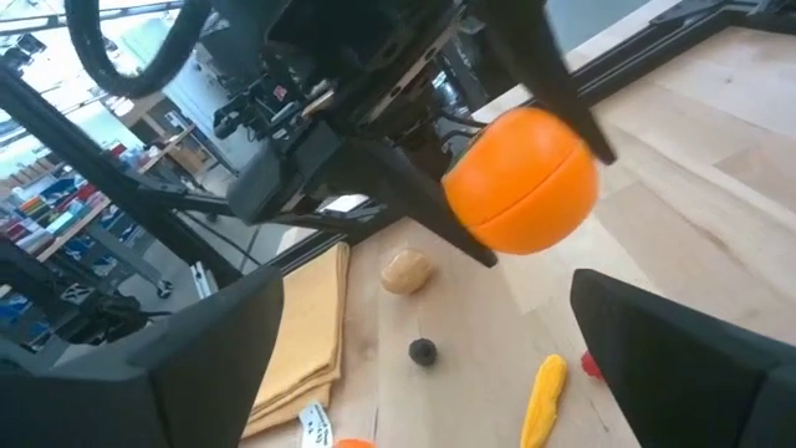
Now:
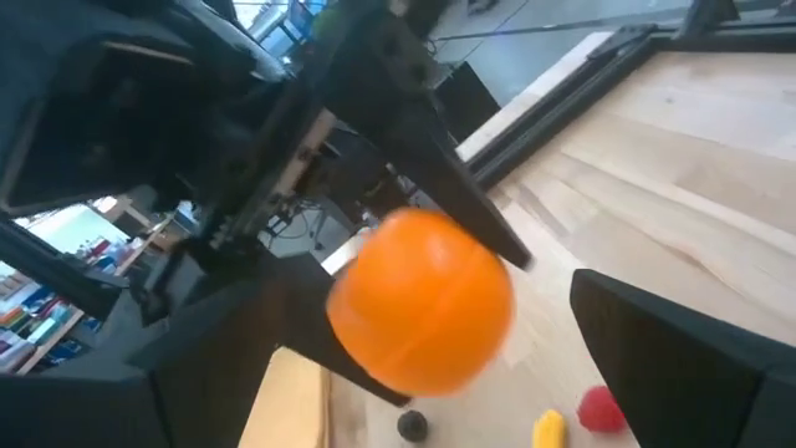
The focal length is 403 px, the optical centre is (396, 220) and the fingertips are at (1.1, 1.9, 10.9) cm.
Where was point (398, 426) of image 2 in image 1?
[409, 350]
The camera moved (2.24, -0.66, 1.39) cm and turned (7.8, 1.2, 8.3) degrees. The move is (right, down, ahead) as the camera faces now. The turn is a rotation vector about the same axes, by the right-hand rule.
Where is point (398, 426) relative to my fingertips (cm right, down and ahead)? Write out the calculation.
Same point in image 1: (409, 350)
Lens distortion: small
With the camera's turn undone = (409, 350) rotated by (-7.8, -1.2, -8.3) degrees = (425, 411)
Parallax in x = 425 - 398 = 27 px
Pixels from centre = 425 - 396 = 29 px
Depth = (focal length * move right - pixels from centre * move ahead) / parallax = (403 * 2.24 - 29 * 1.39) / 27 = (902.72 - 40.31) / 27 = 862.41 / 27 = 31.9 cm
Right of the camera ~ 0.1 cm
Down from the camera ~ 16.4 cm
From the fingertips = (right, down, depth) - fingertips = (0.1, 16.4, 31.9) - (1.1, 1.9, 10.9) = (-1.0, 14.5, 21.0) cm
Is that point where the fingertips would close? no
